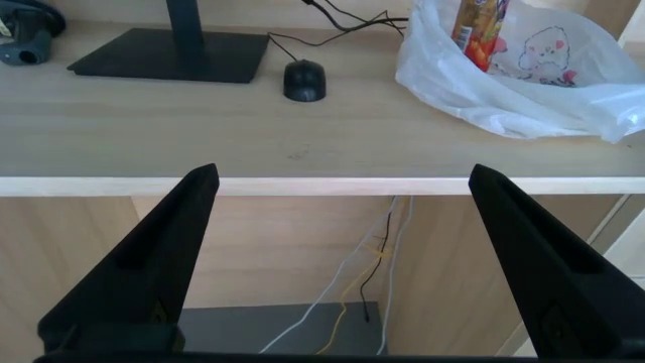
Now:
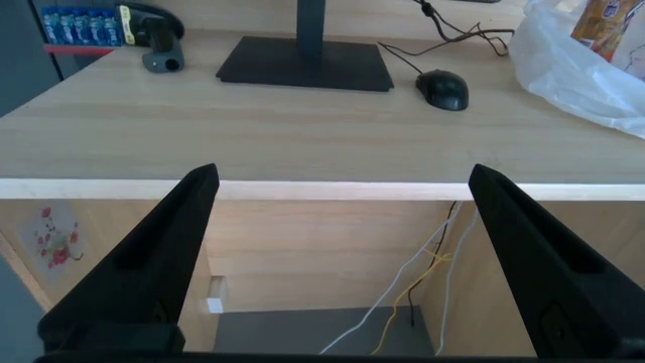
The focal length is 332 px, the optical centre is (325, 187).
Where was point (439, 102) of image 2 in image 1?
[295, 93]
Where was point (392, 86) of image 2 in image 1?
[253, 77]
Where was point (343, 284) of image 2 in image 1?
[294, 280]
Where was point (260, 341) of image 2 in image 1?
[210, 336]
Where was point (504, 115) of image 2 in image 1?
[359, 106]
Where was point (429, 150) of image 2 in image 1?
[238, 143]
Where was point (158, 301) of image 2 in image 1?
on the gripper
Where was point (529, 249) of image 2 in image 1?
on the gripper
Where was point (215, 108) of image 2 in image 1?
[45, 101]
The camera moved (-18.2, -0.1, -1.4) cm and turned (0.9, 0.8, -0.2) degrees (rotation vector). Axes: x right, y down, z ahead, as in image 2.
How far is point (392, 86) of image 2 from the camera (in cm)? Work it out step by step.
Match in image 1: (253, 77)
Lens distortion: small
Corrected for the turn = (253, 77) rotated by (-0.9, -0.8, 0.2) degrees = (249, 82)
Parallax in x = 249 - 392 = -143 px
Pixels from centre = 249 - 325 = -76 px
Depth = (focal length × move right - pixels from centre × move ahead) / parallax = (332 × (-18.2) - (-76) × (-1.4)) / (-143) = (-6042.4 - 106.4) / (-143) = -6148.8 / (-143) = 43.0 cm
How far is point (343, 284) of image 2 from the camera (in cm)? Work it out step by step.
Match in image 1: (294, 280)
Lens distortion: small
Corrected for the turn = (294, 280) rotated by (-0.9, -0.8, 0.2) degrees = (289, 286)
Parallax in x = 289 - 343 = -54 px
Pixels from centre = 289 - 325 = -36 px
Depth = (focal length × move right - pixels from centre × move ahead) / parallax = (332 × (-18.2) - (-36) × (-1.4)) / (-54) = (-6042.4 - 50.4) / (-54) = -6092.8 / (-54) = 112.8 cm
